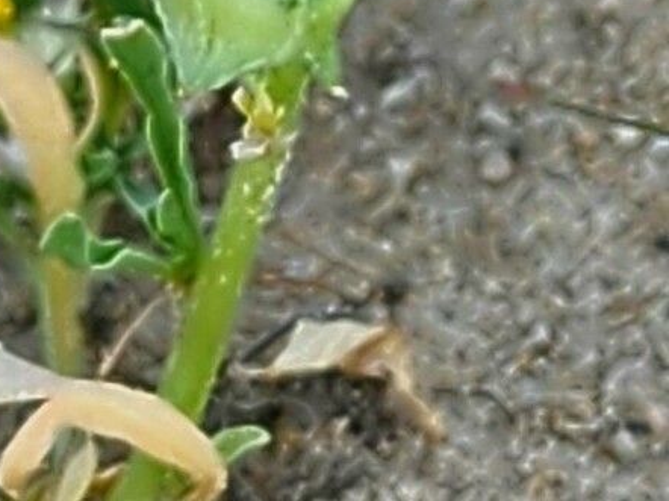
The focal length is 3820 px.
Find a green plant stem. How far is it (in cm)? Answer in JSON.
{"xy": [223, 279], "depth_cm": 21.5}
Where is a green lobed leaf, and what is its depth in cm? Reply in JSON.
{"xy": [159, 130], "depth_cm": 21.8}
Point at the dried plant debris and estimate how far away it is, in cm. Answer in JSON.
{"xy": [357, 364], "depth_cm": 23.9}
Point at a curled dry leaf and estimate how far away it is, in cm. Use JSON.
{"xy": [91, 418], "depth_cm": 21.5}
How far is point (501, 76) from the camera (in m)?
0.256
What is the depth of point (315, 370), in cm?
23.9
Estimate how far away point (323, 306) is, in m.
0.247
